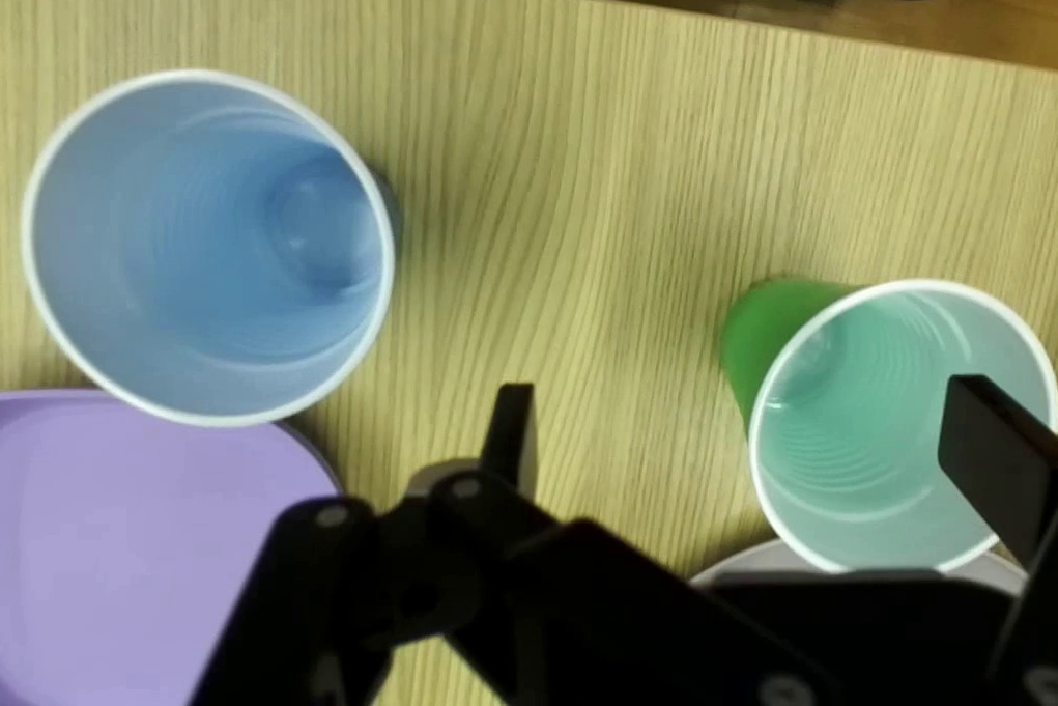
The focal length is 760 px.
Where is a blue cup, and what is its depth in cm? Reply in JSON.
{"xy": [208, 250], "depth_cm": 26.9}
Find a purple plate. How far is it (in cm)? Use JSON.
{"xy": [125, 551], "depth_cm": 33.6}
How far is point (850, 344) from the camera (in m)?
0.324
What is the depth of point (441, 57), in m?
0.302
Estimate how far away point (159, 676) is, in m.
0.348
